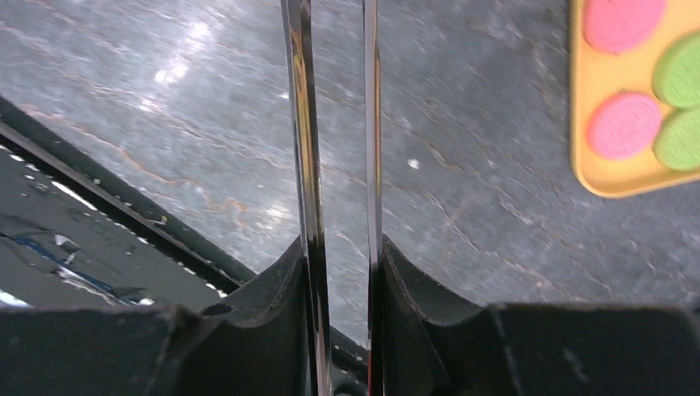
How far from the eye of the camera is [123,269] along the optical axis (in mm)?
278

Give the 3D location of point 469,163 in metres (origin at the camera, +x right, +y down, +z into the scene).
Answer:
(0.086, -0.025, 0.252)

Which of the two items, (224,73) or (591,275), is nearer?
(224,73)

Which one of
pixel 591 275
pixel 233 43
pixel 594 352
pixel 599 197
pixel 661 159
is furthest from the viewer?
pixel 591 275

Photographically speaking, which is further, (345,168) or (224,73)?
(345,168)

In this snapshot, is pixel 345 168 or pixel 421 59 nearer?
pixel 421 59

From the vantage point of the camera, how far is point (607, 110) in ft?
0.751

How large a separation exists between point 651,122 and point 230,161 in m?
0.283

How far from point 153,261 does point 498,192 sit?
0.885ft

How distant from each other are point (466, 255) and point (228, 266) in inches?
7.56

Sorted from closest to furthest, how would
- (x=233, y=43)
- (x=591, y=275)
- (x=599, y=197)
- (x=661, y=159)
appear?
(x=233, y=43), (x=661, y=159), (x=599, y=197), (x=591, y=275)

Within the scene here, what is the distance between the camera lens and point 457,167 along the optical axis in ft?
0.830

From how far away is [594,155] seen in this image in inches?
9.68

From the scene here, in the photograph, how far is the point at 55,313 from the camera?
3.5 centimetres

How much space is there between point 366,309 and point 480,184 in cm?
14.1

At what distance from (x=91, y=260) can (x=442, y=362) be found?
0.310 metres

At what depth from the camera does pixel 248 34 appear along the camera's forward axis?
21.3cm

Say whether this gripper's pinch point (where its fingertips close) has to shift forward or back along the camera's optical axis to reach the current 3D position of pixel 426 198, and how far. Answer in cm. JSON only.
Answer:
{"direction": "forward", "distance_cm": 11.3}

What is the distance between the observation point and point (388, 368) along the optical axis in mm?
90

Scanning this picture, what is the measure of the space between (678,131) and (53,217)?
0.441 m

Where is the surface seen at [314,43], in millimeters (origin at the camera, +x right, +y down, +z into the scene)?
(-21, -95, 216)

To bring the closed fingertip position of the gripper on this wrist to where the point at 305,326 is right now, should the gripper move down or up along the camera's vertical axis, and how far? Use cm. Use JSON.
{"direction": "down", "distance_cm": 1.9}

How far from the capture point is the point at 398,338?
0.237 feet

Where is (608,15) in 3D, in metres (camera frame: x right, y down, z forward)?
(0.151, -0.107, 0.205)

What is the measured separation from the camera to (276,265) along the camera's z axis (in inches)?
4.25

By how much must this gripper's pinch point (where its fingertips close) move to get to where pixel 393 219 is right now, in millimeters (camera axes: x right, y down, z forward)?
(36, -2, 120)

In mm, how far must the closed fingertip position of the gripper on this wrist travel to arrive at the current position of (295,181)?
115
